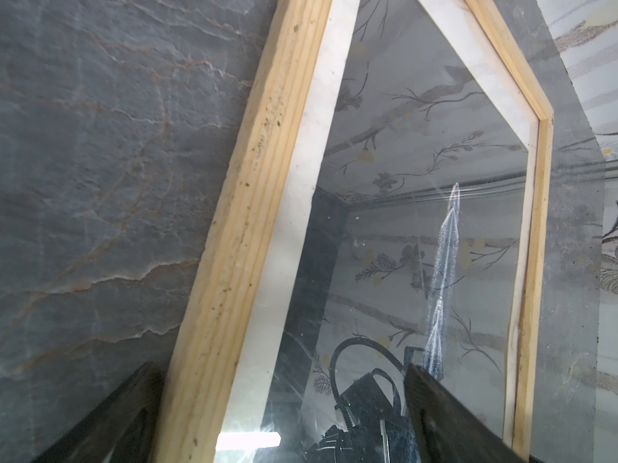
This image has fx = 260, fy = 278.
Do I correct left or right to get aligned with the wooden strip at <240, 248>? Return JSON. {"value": "left"}
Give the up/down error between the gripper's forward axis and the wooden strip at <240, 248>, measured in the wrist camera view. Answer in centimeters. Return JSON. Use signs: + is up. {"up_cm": 3.9}
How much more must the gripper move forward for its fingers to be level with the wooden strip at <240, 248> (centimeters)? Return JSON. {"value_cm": 2.0}
